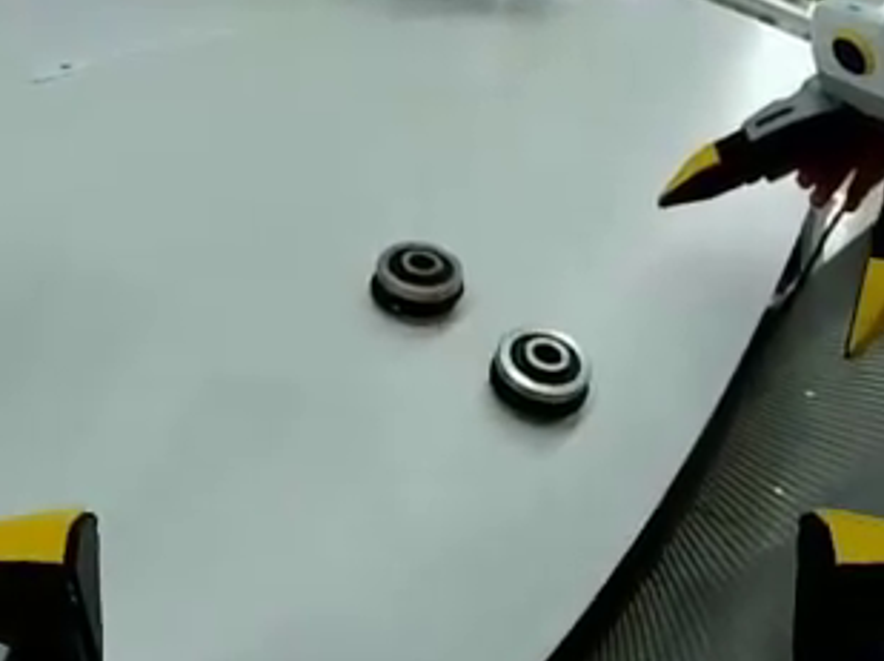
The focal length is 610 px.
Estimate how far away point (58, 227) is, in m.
0.287
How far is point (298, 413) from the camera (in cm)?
22.7
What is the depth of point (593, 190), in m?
0.432
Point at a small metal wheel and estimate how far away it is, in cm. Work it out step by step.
Location: (536, 370)
Edges: (490, 374), (587, 374)
Size in the image = 587 - 490 = 97 px
True size ≈ 4.2 cm
Distance = focal length × true size / size in the image = 610 × 4.2 / 97 = 26.4 cm
